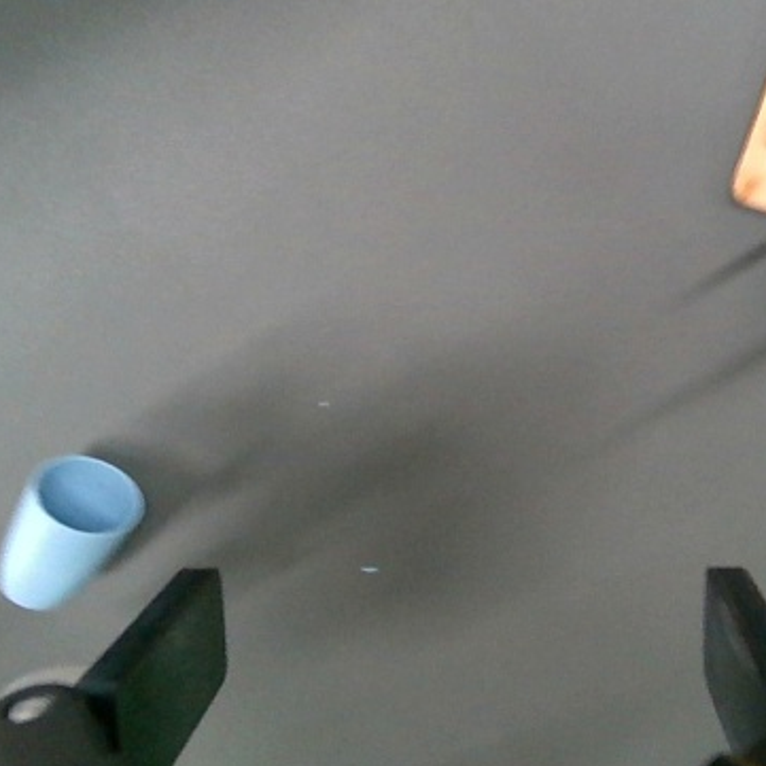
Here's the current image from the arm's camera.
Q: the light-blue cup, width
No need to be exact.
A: 79 mm
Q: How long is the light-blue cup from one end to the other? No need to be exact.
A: 118 mm
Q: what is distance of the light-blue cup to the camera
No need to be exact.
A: 601 mm
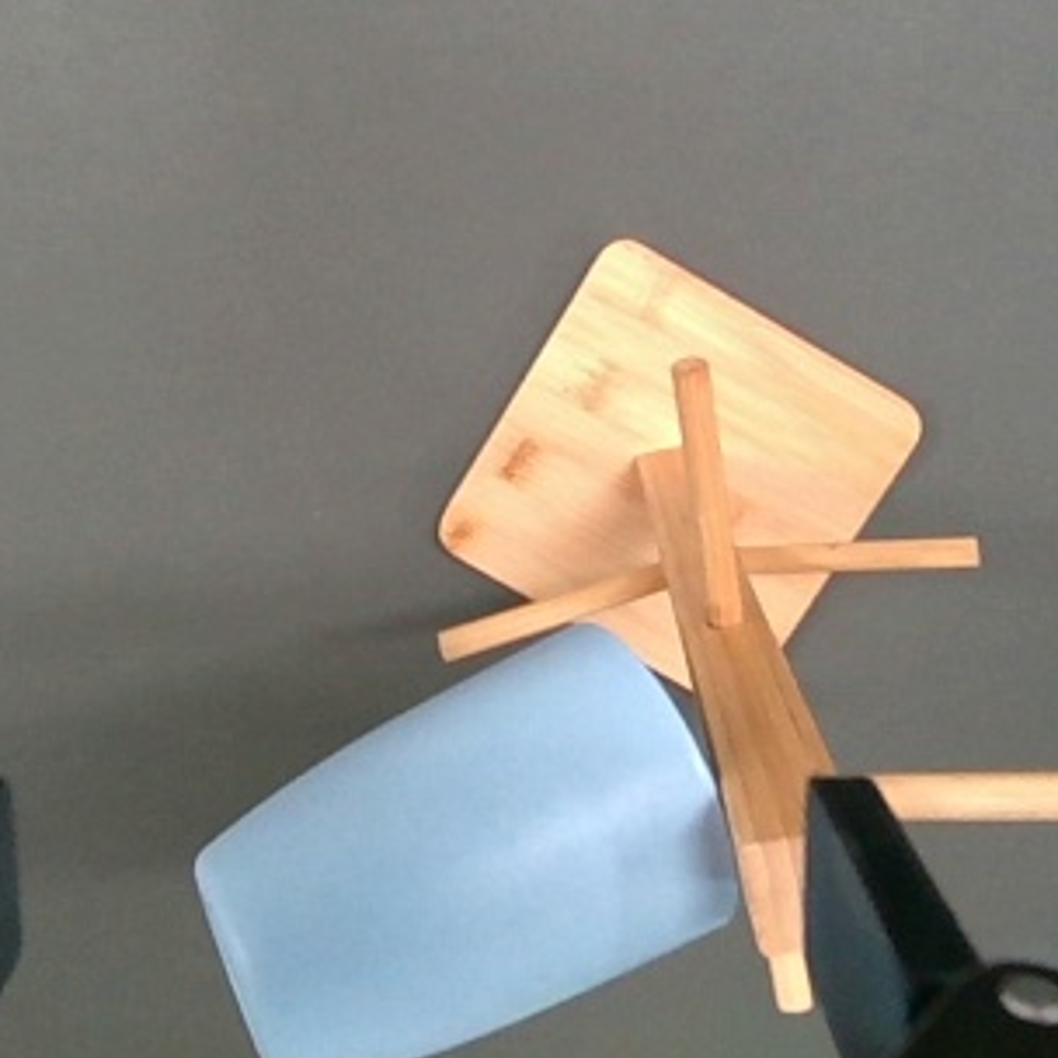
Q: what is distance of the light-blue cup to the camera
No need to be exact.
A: 282 mm
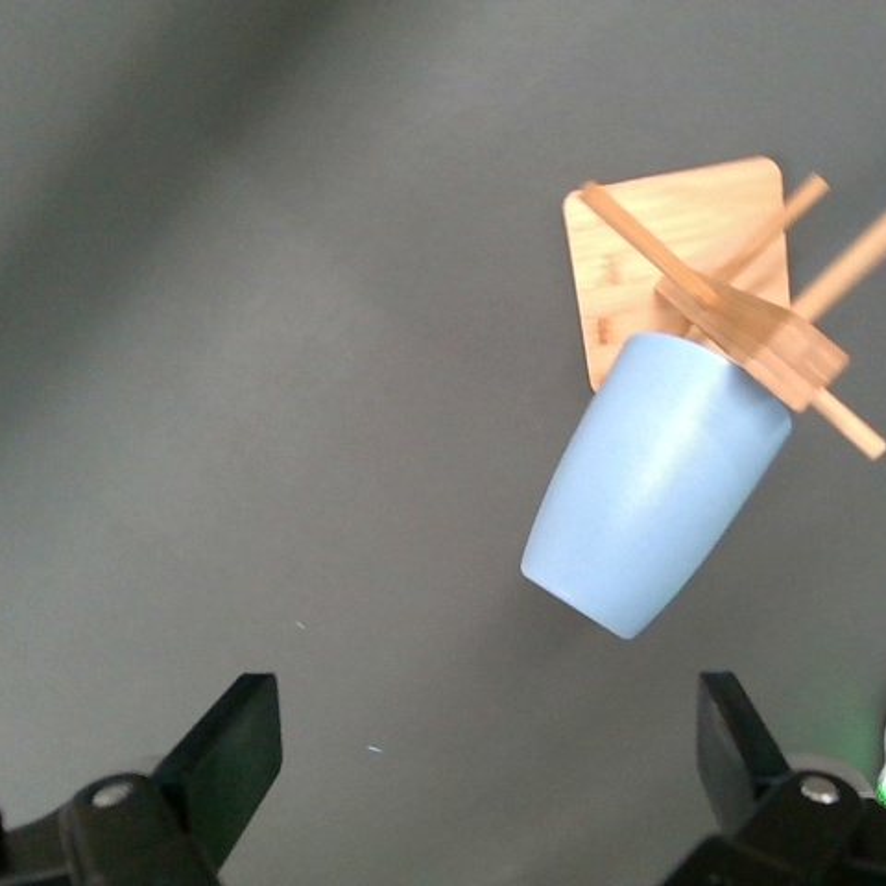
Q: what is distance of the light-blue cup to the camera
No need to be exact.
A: 261 mm
